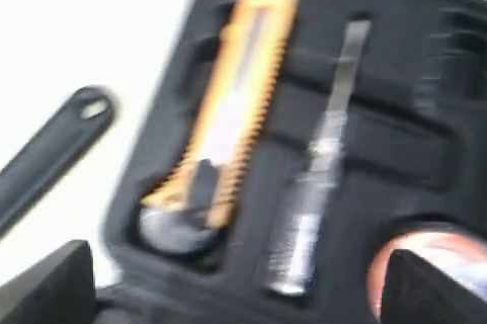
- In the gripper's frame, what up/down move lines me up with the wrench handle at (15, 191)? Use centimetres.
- 2.4 centimetres down
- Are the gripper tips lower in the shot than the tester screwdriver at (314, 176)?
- yes
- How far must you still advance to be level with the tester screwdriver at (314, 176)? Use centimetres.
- around 10.2 centimetres
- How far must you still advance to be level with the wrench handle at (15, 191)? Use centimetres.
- around 11.3 centimetres
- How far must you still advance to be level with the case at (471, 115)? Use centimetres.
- around 12.7 centimetres
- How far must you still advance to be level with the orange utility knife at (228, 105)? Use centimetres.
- around 12.6 centimetres
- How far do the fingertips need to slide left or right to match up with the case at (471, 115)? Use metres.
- 0.115 metres right
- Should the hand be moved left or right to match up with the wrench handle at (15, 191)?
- left
